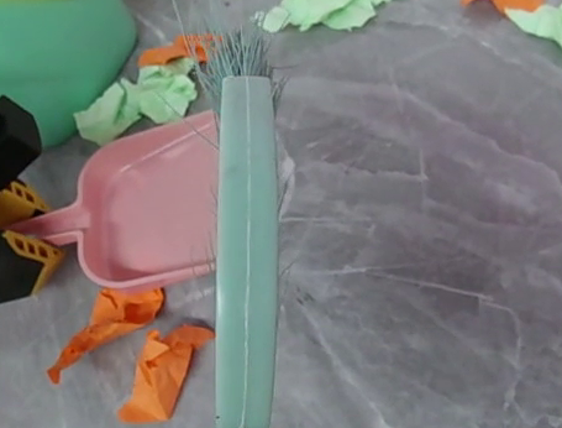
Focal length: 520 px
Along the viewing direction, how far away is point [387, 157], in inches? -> Estimated at 14.4 in.
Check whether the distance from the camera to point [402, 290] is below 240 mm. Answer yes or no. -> No.
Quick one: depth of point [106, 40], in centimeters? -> It's about 46.3 cm away.
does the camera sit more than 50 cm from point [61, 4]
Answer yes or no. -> No.
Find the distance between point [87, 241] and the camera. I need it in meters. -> Approximately 0.379 m.
